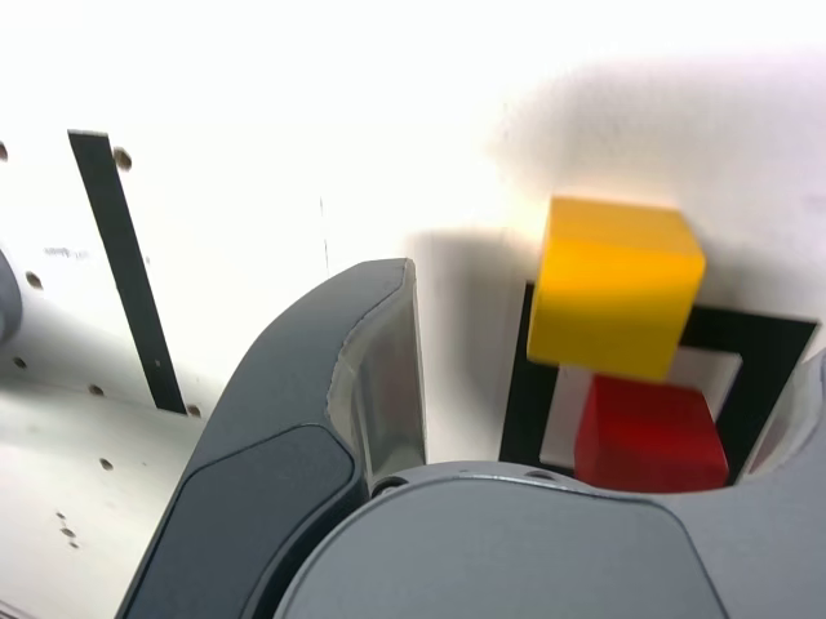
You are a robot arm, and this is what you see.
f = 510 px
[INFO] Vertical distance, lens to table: 17.2 cm
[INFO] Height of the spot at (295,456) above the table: 12.7 cm
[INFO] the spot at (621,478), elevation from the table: 4.3 cm
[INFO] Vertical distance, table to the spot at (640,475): 4.3 cm
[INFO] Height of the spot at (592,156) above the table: 0.0 cm
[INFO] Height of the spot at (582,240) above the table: 3.7 cm
